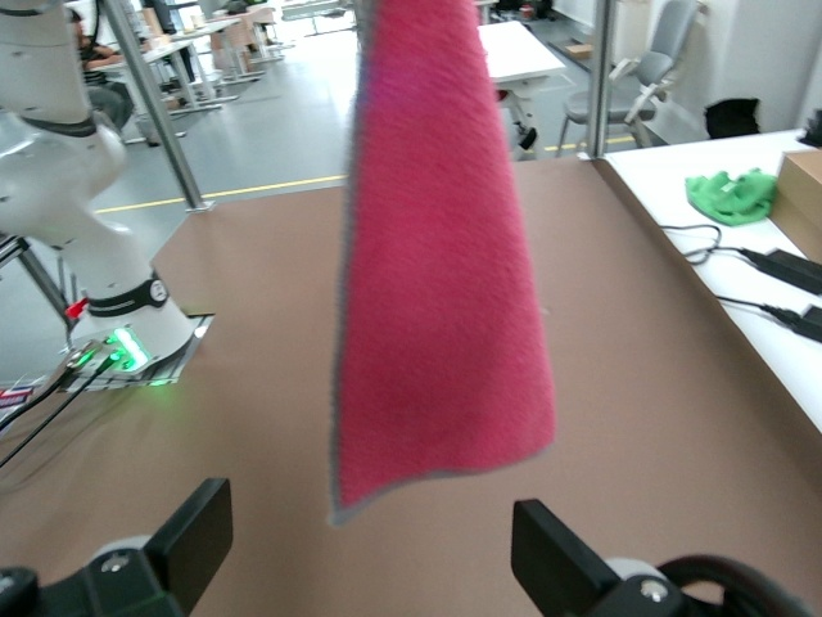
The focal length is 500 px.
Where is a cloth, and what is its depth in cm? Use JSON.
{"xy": [443, 388], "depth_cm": 16.8}
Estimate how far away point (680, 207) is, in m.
1.07
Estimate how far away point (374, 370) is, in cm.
16.5
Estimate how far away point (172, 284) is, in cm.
111.5
